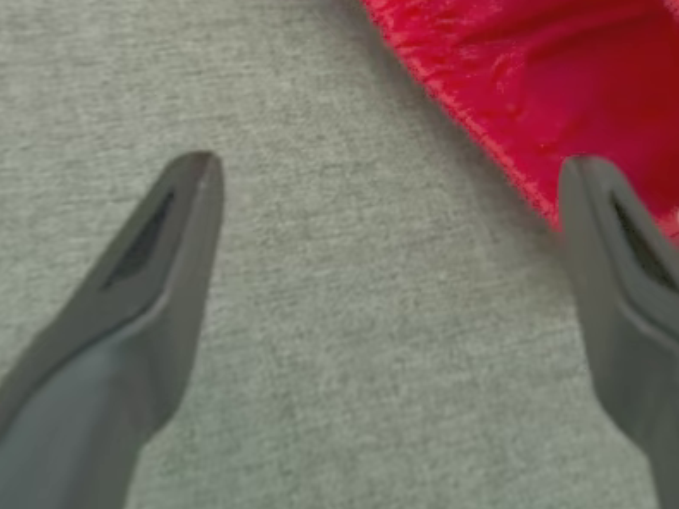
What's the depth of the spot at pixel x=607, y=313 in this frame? 3.3 in.
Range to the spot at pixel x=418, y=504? 5.7 in.
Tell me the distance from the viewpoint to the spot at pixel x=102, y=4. 6.1 in.
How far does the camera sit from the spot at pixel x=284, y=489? 5.5 in.
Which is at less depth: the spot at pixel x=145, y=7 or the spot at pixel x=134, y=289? The spot at pixel x=134, y=289.
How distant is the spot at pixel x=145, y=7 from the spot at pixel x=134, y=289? 3.5 in.
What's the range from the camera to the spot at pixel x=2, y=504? 2.7 in.
